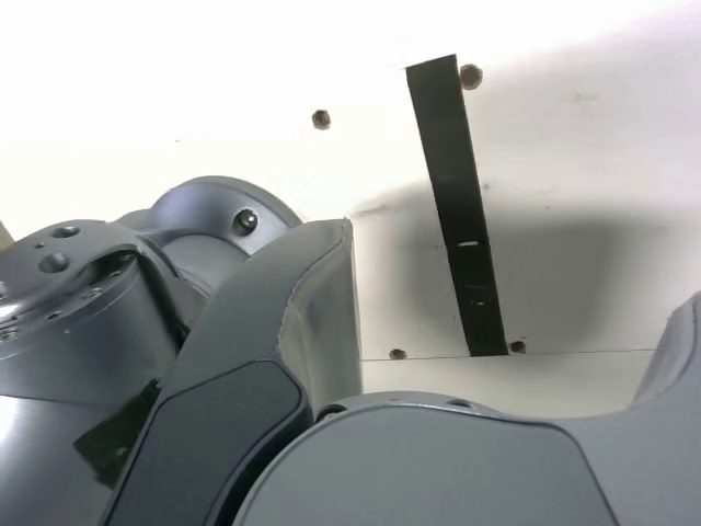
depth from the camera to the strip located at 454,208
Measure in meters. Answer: I'd estimate 0.19 m.
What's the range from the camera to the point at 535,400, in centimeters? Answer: About 24 cm from the camera.
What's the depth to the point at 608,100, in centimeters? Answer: 16 cm.
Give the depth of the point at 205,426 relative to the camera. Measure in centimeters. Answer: Roughly 7 cm from the viewpoint.
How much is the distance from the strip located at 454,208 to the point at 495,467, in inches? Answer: It comes to 6 in.
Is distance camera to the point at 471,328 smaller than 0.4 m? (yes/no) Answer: Yes
